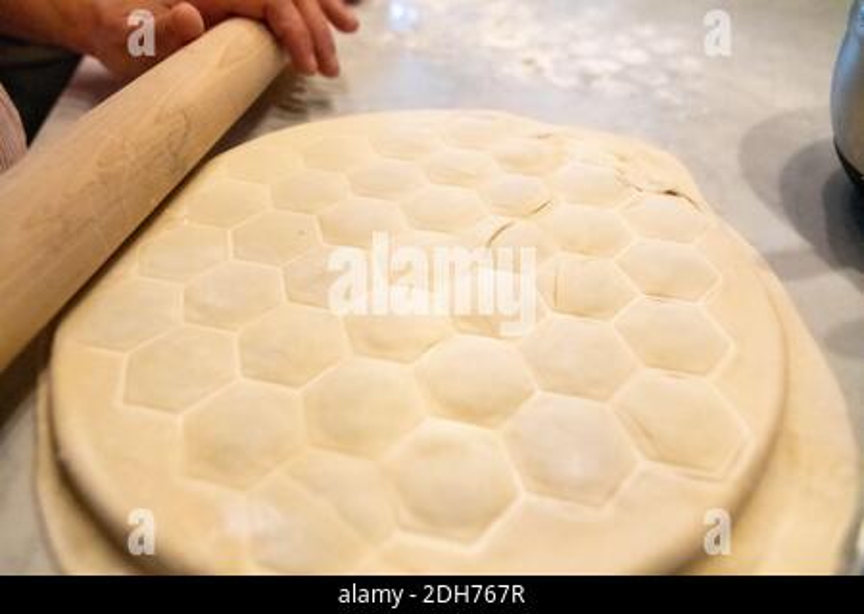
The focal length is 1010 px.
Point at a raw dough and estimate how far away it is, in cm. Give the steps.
Pixel: (763, 530)
Opposite edges: (48, 519), (855, 472)
Size in the image = sqrt((855 - 48)**2 + (519 - 472)**2) = 808 px
True size ~ 27.5 cm
Depth = focal length * true size / size in the image = 1010 * 27.5 / 808 = 34.4 cm
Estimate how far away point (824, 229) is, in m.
0.474
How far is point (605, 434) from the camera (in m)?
0.345
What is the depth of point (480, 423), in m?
0.348
